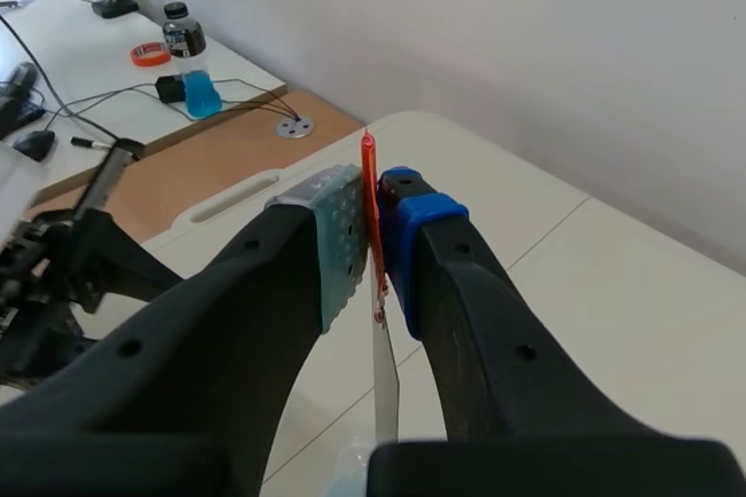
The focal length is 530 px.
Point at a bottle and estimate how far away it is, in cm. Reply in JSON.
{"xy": [182, 31], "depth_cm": 95.0}
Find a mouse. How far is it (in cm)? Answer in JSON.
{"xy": [36, 144], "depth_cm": 95.3}
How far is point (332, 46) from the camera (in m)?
1.003
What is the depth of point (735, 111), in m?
0.546
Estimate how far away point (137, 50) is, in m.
1.261
